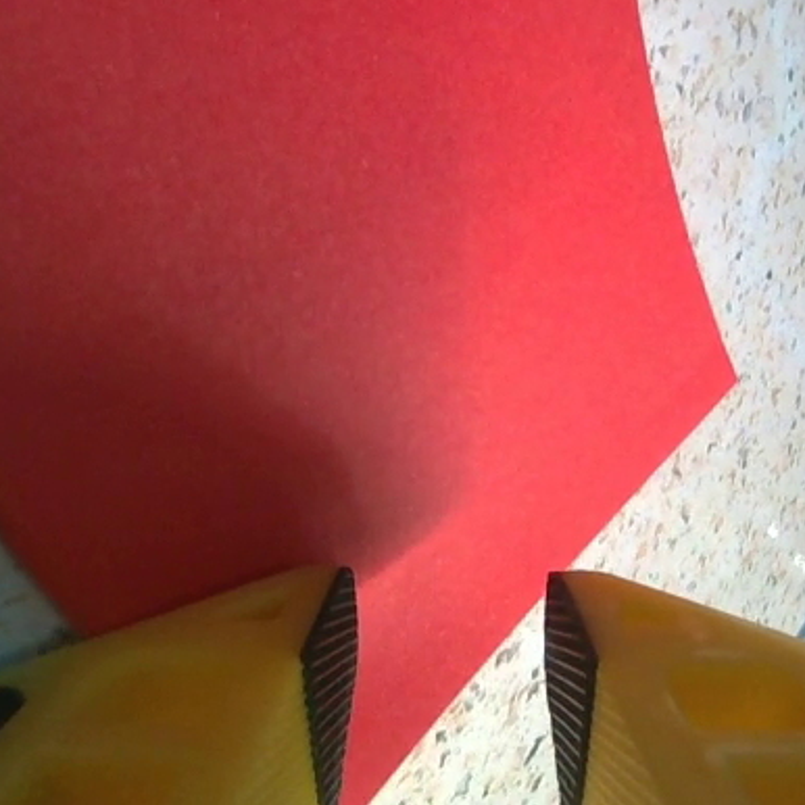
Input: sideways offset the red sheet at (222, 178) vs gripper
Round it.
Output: 2 centimeters left, approximately.
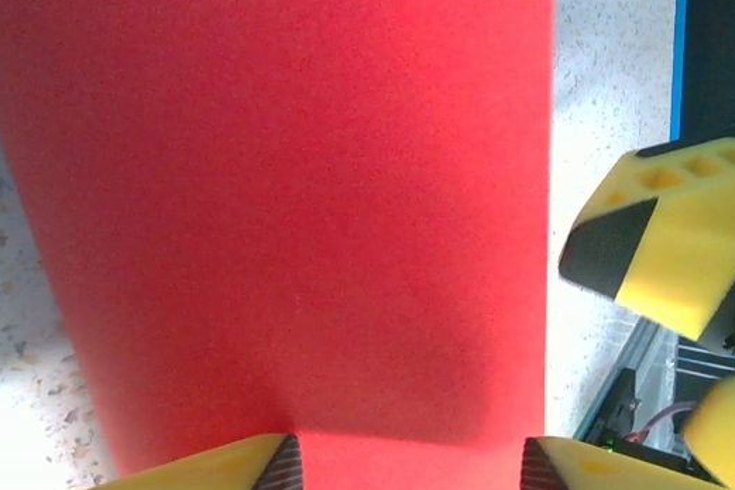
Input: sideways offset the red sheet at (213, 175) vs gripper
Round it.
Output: 3 centimeters left, approximately.
